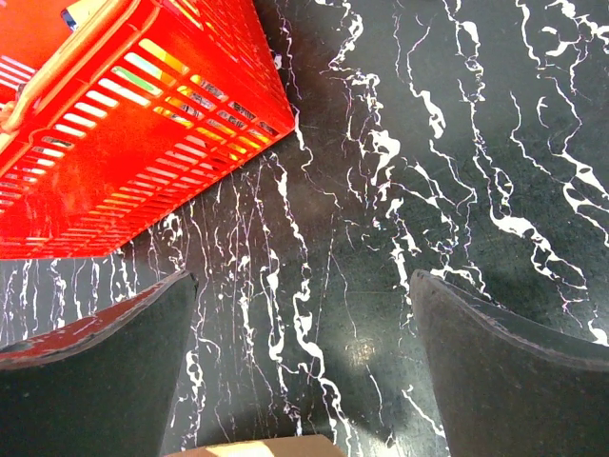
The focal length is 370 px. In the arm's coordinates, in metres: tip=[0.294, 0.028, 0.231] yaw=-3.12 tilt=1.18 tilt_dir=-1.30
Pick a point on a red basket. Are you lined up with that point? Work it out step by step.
Red basket: at (162, 94)
Where the gripper would land, going straight down: (434, 302)
Offset right in the picture ~ -0.156 m
Offset up in the picture ~ 0.161 m
Picture right, in the arm's axes = (cos(yaw), sin(yaw)) = (cos(-3.12), sin(-3.12)) = (-1.000, -0.022)
Picture up, in the arm's axes = (-sin(yaw), cos(yaw)) = (0.022, -1.000)
Move = offset right * picture right + offset up * picture up = -0.156 * (-1.000, -0.022) + 0.161 * (0.022, -1.000) = (0.160, -0.158) m
Target = tip + move = (0.294, 0.028) + (0.160, -0.158) = (0.454, -0.130) m
Distance to move = sqrt(0.160**2 + (-0.158)**2) = 0.225 m
Lined up (within 0.02 m)? 0.225 >= 0.02, so no
